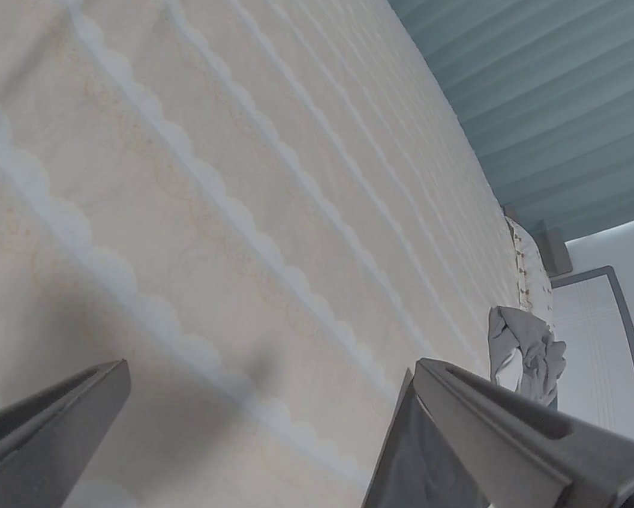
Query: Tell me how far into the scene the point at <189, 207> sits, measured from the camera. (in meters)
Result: about 0.153 m
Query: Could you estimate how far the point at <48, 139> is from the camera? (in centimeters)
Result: about 9.9 cm
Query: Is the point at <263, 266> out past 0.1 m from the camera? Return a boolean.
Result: true
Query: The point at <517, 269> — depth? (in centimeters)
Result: about 115.0 cm
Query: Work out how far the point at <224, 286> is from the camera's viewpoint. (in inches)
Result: about 6.3 in
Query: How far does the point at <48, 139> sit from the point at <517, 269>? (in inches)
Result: about 55.1 in
